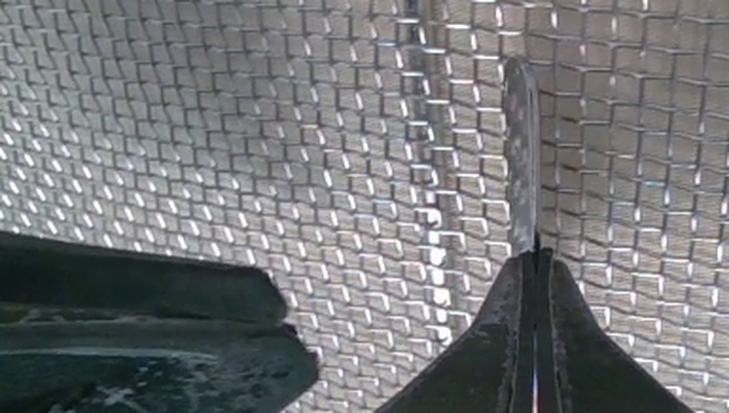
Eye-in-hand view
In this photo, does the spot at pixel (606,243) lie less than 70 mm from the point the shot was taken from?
no
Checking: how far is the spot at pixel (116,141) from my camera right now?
~220 mm
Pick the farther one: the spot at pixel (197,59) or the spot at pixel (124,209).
the spot at pixel (124,209)
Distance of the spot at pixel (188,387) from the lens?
~148 mm
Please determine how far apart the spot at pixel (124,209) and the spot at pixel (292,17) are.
~87 mm
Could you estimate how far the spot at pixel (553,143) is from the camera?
~152 mm
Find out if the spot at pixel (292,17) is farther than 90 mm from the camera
yes
